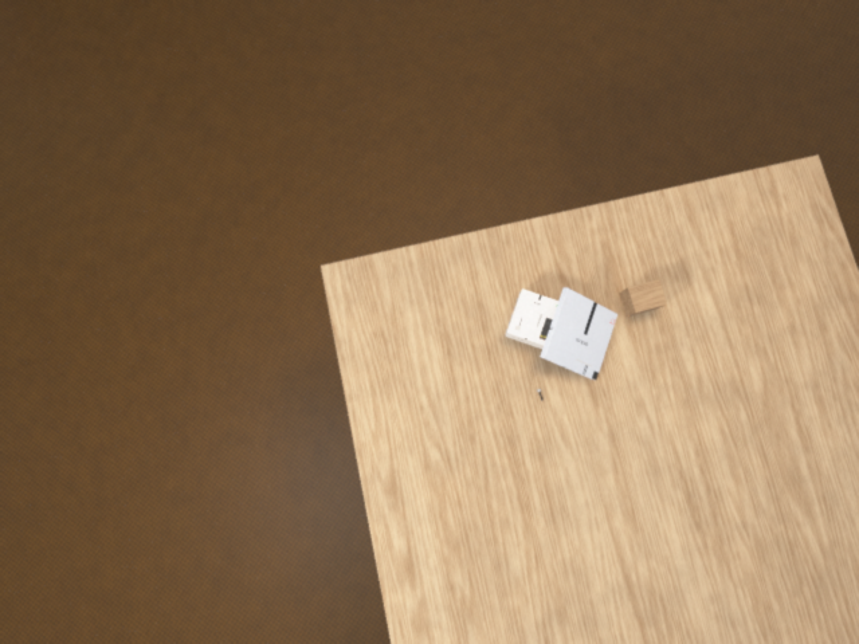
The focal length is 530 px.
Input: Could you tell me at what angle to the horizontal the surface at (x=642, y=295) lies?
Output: 0 deg.
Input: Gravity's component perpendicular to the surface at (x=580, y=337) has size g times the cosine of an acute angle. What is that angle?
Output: 30 deg.
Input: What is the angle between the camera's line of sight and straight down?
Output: 9 deg.
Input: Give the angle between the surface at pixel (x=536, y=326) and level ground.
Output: 0 deg.
